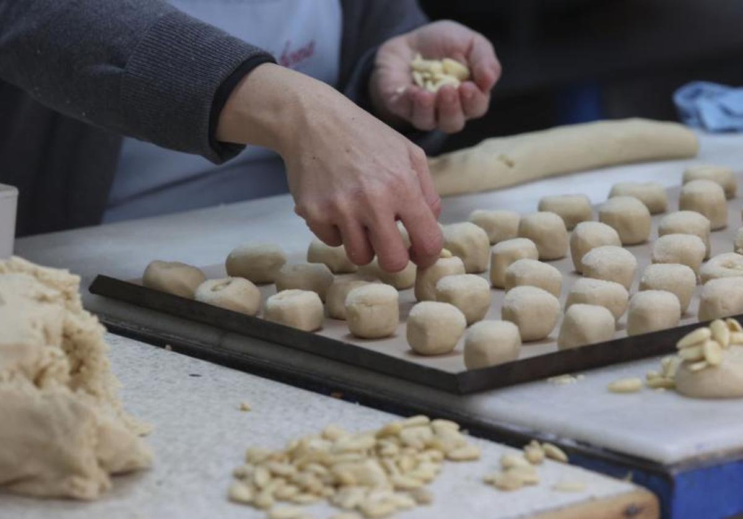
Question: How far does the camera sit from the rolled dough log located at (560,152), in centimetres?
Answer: 202

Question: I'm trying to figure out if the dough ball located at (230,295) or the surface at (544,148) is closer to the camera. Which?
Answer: dough ball located at (230,295)

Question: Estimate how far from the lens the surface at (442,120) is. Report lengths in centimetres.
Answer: 191

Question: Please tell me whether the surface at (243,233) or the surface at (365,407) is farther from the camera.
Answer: surface at (243,233)

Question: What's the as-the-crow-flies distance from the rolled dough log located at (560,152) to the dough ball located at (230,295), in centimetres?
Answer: 59

